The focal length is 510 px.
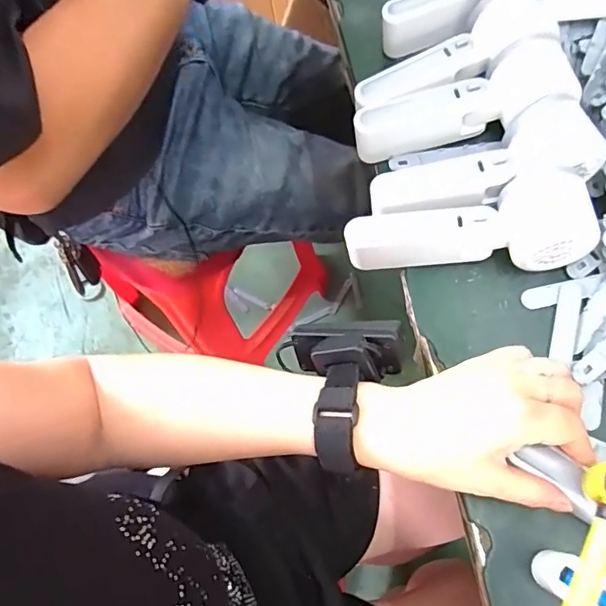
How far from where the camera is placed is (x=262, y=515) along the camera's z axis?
414 millimetres

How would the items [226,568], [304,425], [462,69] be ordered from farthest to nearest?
[462,69]
[226,568]
[304,425]

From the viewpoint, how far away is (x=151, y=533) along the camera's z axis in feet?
0.74

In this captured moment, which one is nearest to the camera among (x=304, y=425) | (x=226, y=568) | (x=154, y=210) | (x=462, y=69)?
(x=304, y=425)

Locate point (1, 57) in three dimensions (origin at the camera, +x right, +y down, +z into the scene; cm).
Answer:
(-18.4, -15.0, 34.7)

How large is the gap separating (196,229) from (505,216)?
0.41m

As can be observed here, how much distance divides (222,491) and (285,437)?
0.17m

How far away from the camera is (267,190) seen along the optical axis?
0.62m

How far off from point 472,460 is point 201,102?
21.26 inches

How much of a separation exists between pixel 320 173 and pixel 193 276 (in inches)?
10.10

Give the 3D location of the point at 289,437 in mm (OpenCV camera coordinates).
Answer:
(-7, 79, 295)

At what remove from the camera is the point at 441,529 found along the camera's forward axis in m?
0.49

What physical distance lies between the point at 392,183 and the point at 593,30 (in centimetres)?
24.1

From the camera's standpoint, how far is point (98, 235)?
2.167ft

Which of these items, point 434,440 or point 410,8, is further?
point 410,8

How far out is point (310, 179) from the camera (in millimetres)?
660

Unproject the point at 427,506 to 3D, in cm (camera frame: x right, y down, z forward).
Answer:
(12.7, 20.7, 49.0)

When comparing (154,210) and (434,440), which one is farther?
(154,210)

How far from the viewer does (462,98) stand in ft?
1.23

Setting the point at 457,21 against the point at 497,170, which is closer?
the point at 497,170

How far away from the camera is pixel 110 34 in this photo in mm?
383

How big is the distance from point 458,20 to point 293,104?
0.39 meters

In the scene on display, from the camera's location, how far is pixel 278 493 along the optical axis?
423 mm
